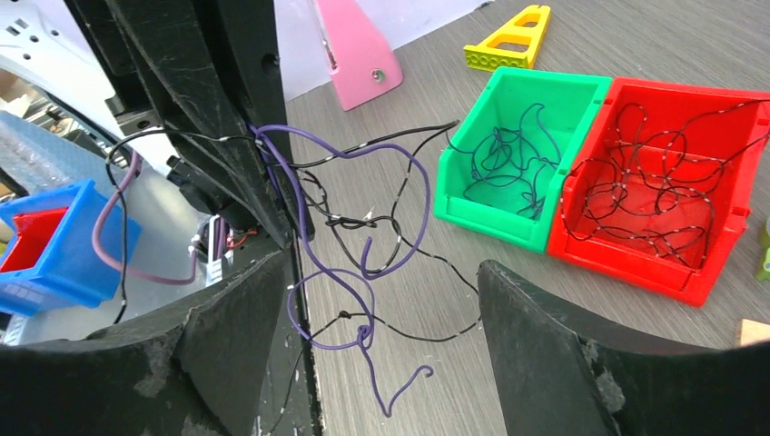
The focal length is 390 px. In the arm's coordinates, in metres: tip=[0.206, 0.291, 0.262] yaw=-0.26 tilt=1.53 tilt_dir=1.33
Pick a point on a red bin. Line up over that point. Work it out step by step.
Red bin: at (636, 263)
Where the gripper would land: (475, 402)
Error right in the picture ≈ 0.147 m
Error up in the picture ≈ 0.085 m
Picture right, in the arm's axes = (cos(yaw), sin(yaw)) = (cos(-0.26), sin(-0.26)) = (0.966, -0.257)
Picture up, in the arm's axes = (-sin(yaw), cos(yaw)) = (0.257, 0.966)
Move = error right × picture right + error up × picture up = 0.147 × (0.966, -0.257) + 0.085 × (0.257, 0.966) = (0.164, 0.044) m
Goal = tip + move = (0.206, 0.291) + (0.164, 0.044) = (0.370, 0.335) m
Length of the move = √(0.164² + 0.044²) = 0.170 m
Already lined up (within 0.02 m)? 0.170 ≥ 0.02, so no
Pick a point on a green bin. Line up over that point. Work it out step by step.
Green bin: at (490, 225)
Where the gripper would land: (475, 402)
Error right in the picture ≈ 0.040 m
Error up in the picture ≈ 0.150 m
Picture right, in the arm's axes = (cos(yaw), sin(yaw)) = (cos(-0.26), sin(-0.26)) = (0.966, -0.257)
Picture up, in the arm's axes = (-sin(yaw), cos(yaw)) = (0.257, 0.966)
Move = error right × picture right + error up × picture up = 0.040 × (0.966, -0.257) + 0.150 × (0.257, 0.966) = (0.077, 0.135) m
Goal = tip + move = (0.206, 0.291) + (0.077, 0.135) = (0.283, 0.426) m
Length of the move = √(0.077² + 0.135²) = 0.155 m
Already lined up (within 0.02 m)? 0.155 ≥ 0.02, so no
